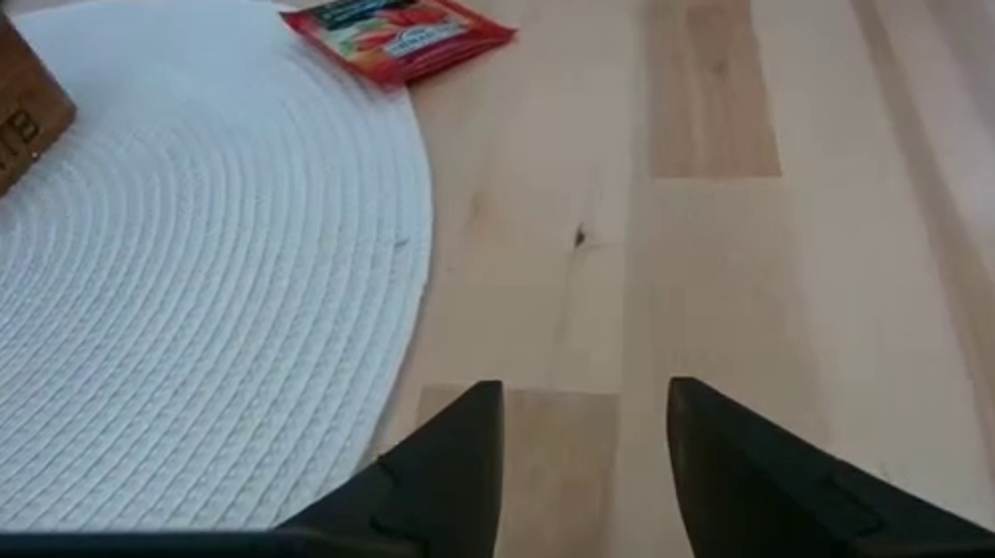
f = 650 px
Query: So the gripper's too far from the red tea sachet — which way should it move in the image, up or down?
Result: up
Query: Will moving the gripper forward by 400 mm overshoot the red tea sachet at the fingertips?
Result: yes
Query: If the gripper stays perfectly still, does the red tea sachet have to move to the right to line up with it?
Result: yes
